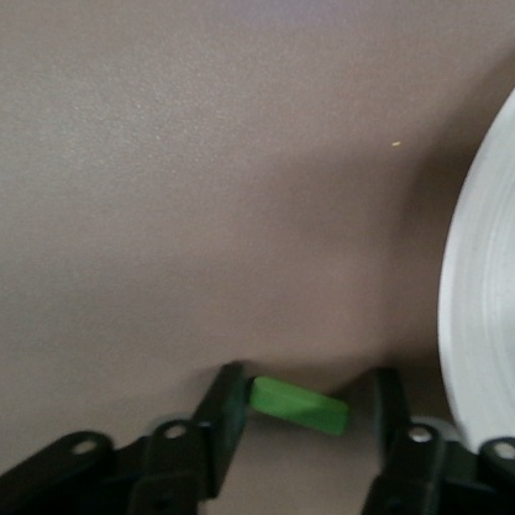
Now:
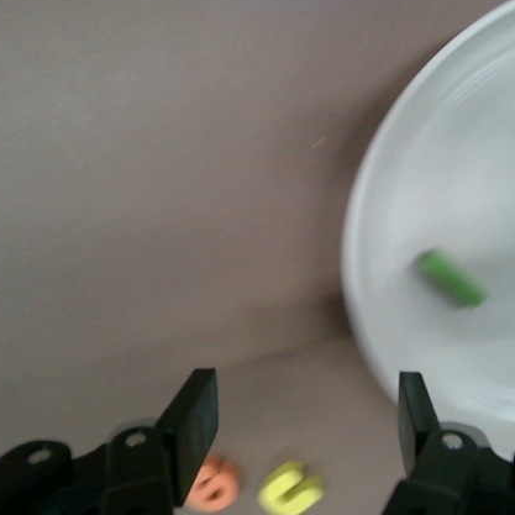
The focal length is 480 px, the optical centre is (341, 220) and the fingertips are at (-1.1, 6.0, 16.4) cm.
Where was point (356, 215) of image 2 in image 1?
[453, 258]
